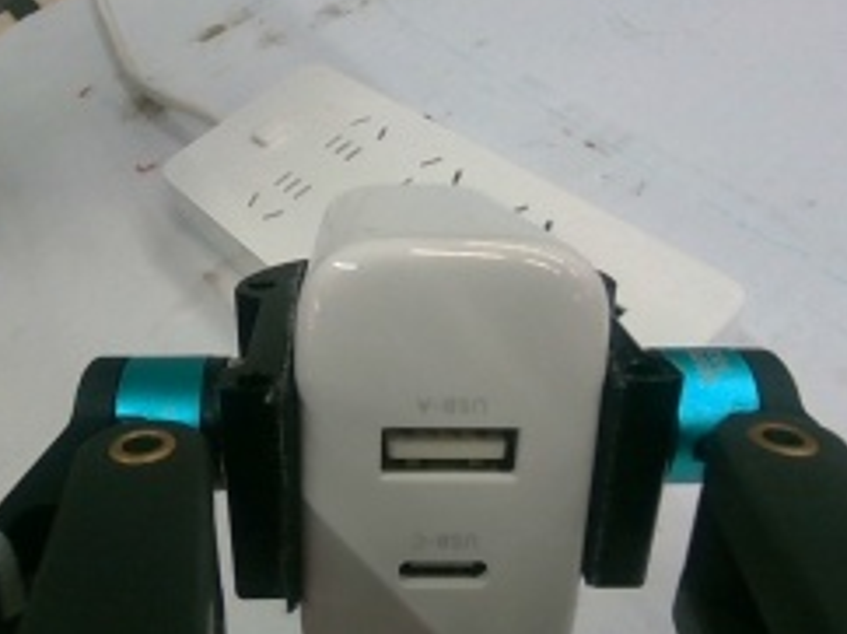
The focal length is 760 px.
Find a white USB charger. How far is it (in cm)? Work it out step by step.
Location: (432, 478)
Edges: (302, 441), (593, 441)
Size in the image = 593 - 302 = 291 px
Actual size: about 3.4 cm
Distance = focal length * actual size / size in the image = 760 * 3.4 / 291 = 8.9 cm
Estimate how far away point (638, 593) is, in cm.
19.8
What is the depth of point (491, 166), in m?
0.264
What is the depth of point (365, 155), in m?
0.286
